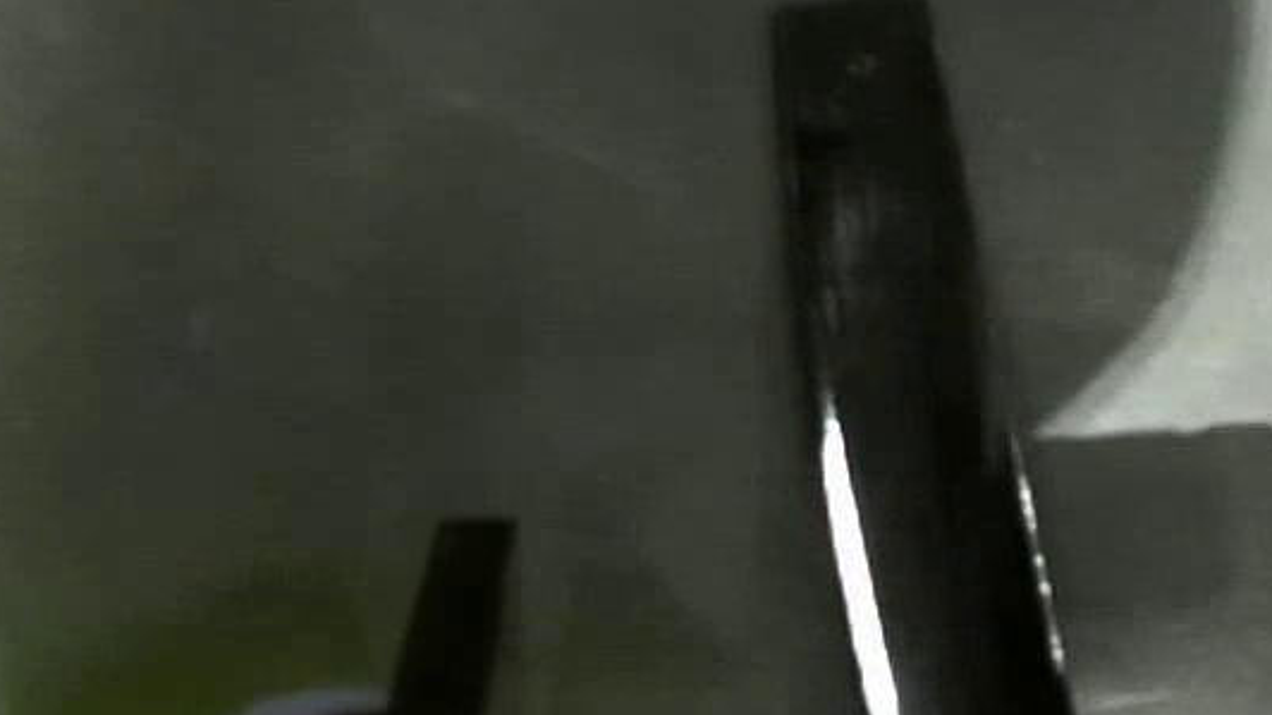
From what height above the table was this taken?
7.0 inches
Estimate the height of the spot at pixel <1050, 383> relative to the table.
0.0 inches
